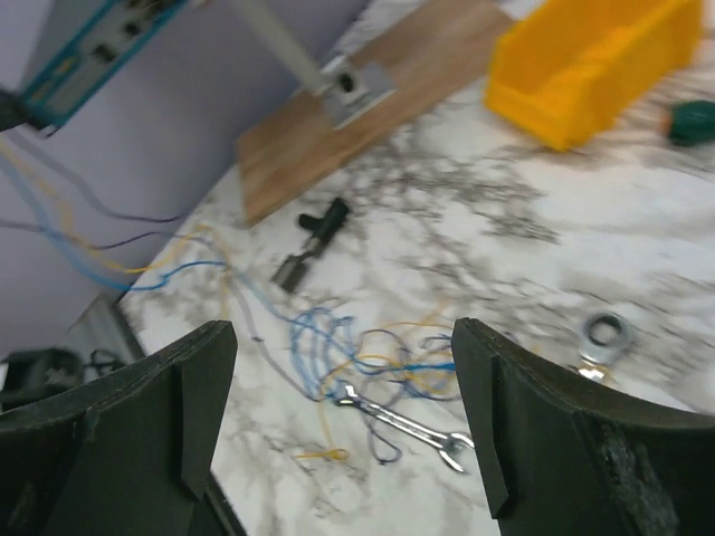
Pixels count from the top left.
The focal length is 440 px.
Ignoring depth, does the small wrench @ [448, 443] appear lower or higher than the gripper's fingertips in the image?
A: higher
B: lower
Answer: B
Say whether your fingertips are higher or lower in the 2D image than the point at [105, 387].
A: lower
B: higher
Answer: B
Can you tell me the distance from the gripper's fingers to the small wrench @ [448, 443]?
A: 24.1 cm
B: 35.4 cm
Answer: A
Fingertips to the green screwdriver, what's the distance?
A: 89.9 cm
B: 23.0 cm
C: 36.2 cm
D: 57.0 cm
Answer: C
